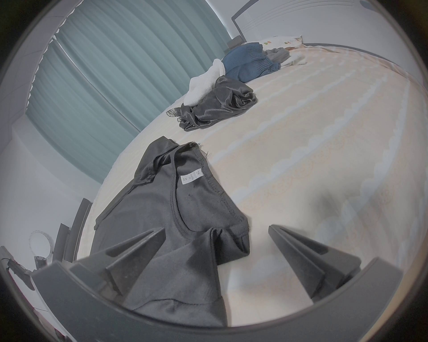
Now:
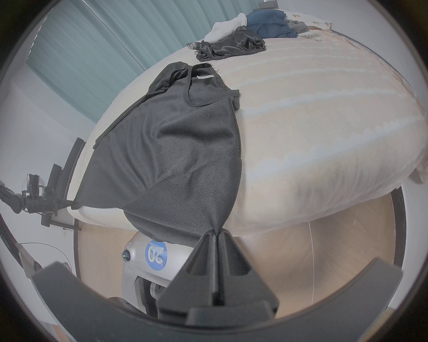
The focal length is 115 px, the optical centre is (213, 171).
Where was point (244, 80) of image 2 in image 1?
[248, 177]
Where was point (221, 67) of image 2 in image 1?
[210, 146]
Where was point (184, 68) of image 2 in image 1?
[166, 151]
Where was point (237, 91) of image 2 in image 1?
[244, 216]
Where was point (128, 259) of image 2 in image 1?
out of view
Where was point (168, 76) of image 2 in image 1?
[151, 163]
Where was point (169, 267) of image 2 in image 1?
out of view
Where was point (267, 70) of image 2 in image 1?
[277, 148]
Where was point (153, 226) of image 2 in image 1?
out of view
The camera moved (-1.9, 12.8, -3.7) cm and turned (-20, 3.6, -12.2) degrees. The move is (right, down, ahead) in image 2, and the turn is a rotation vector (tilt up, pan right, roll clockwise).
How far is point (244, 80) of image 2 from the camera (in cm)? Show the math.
Same point in image 1: (248, 177)
Lens distortion: too large to triangulate
Depth by eye ≈ 16.6 cm
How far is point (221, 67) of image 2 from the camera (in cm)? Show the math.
Same point in image 1: (210, 146)
Lens distortion: too large to triangulate
Depth by eye ≈ 21.8 cm
